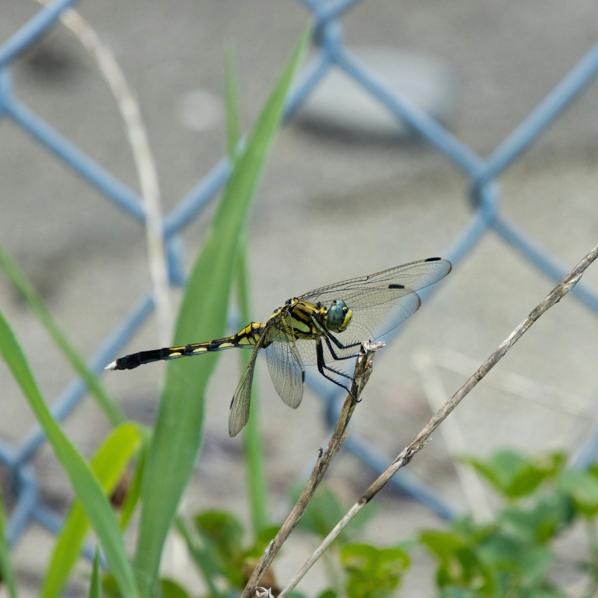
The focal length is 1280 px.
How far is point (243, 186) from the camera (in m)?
0.23
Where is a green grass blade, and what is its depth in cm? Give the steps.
Location: (247, 314)
Edge pixels: (229, 45), (257, 532)
Apparent size = sqrt((257 - 229)^2 + (532 - 45)^2) = 488 px
Real size: about 9.6 cm
Depth = focal length * real size / apparent size = 1280 * 9.6 / 488 = 25.2 cm
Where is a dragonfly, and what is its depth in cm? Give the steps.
Location: (314, 332)
Edge pixels: (106, 368), (451, 268)
Apparent size = sqrt((451 - 106)^2 + (368 - 268)^2) = 359 px
Real size: about 7.0 cm
Depth = focal length * real size / apparent size = 1280 * 7.0 / 359 = 25.0 cm
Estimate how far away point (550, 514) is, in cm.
25.1
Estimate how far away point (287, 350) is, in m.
0.24
